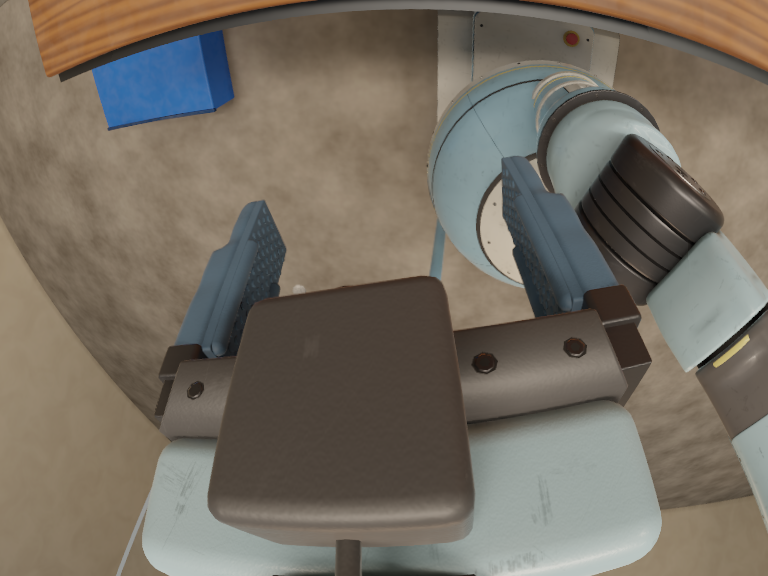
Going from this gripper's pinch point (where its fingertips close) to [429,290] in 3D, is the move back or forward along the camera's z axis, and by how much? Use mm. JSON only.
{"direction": "back", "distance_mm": 100}

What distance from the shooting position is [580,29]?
78.5 centimetres

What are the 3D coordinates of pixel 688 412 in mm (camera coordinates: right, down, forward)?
(2269, 928, 2165)

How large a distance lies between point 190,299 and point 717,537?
274.89 inches

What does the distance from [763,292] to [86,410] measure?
4893 millimetres

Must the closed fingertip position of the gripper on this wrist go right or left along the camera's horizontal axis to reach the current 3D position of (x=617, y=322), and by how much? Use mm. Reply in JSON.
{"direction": "right", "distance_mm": 53}

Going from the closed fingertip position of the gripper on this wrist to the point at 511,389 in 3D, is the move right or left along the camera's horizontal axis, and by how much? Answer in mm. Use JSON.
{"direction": "right", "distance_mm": 22}

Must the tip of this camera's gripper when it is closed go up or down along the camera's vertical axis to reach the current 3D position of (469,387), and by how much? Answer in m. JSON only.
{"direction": "down", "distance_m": 0.051}

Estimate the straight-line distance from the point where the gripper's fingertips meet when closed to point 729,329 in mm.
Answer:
292

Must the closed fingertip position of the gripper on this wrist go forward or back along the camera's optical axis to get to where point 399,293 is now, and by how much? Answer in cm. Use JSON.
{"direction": "back", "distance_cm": 10.0}

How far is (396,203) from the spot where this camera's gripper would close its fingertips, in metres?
1.411

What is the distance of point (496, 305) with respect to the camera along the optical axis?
71.14 inches

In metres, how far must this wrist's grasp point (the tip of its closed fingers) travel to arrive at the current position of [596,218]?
0.262

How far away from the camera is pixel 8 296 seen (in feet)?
7.497

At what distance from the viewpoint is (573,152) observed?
39.8 cm

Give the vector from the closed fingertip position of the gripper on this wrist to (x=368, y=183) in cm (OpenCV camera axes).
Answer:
(-6.2, -37.8, 133.7)

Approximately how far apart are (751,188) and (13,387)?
5262mm

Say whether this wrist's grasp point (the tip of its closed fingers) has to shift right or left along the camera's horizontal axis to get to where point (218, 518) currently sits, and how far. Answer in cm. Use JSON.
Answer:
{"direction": "left", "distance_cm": 2.0}

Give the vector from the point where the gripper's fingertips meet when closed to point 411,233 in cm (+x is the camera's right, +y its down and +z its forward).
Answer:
(11.5, -19.5, 146.4)

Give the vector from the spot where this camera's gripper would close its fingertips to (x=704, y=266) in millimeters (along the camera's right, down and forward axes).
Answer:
(272, 16, 97)
